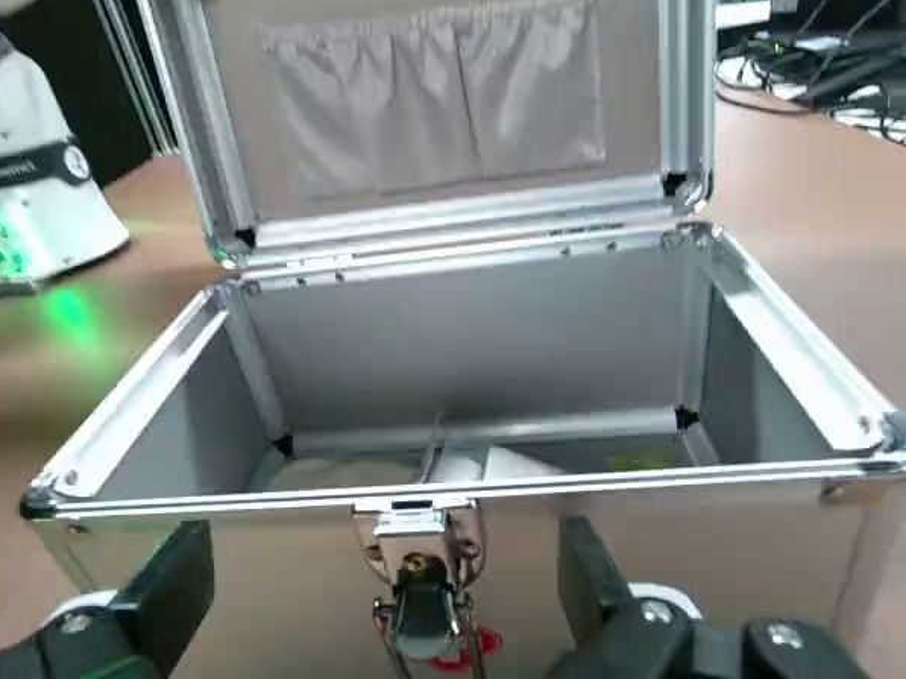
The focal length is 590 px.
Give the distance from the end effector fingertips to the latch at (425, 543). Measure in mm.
13 millimeters
